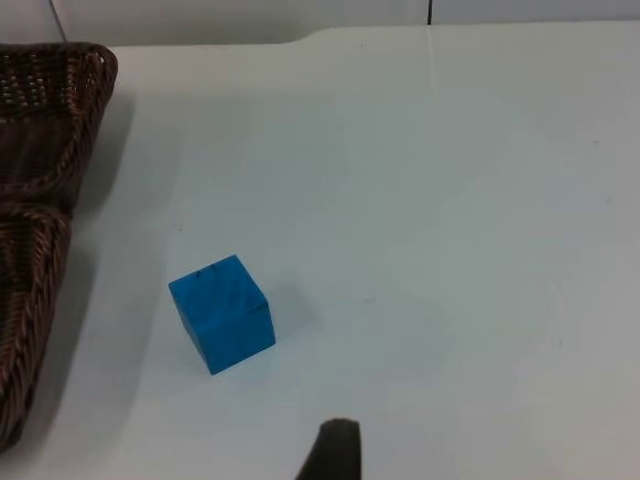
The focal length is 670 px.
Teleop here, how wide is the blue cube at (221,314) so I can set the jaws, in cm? approximately 5.3 cm
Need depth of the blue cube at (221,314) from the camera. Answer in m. approximately 0.423 m
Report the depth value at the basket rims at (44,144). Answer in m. approximately 0.584 m
